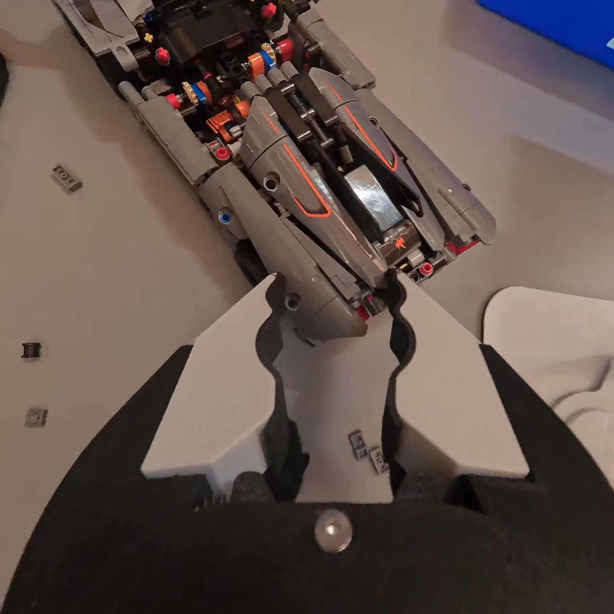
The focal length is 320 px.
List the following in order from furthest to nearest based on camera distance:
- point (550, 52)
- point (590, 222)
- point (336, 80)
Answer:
point (550, 52)
point (590, 222)
point (336, 80)

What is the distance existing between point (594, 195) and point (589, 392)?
6.34 inches

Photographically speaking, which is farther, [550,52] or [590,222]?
[550,52]

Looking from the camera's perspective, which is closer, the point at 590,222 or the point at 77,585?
the point at 77,585

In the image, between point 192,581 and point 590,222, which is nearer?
point 192,581

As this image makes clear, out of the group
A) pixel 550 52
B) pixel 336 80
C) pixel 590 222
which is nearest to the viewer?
pixel 336 80

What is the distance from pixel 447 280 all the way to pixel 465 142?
11.3 centimetres

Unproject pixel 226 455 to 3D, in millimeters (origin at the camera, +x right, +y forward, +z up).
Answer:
(-15, 66, -29)

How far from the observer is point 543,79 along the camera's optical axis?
0.259 meters

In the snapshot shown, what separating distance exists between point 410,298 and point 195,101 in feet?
0.521

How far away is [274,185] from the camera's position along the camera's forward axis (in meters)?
0.162

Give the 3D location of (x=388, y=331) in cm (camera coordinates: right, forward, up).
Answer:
(5.7, 21.6, -1.6)

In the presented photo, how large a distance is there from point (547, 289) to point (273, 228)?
21.5 centimetres

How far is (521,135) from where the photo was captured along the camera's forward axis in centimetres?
24.9

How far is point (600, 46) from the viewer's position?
25.4cm

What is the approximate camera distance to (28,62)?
0.723 ft

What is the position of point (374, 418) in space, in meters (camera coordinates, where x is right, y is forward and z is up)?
(0.045, 0.208, -0.072)

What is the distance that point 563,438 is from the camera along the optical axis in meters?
0.063

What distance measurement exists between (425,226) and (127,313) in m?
0.177

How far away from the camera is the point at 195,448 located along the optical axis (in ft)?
0.221

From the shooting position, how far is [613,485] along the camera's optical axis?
0.664 feet

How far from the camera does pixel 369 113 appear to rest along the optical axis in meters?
0.169

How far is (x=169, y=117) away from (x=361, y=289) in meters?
0.130
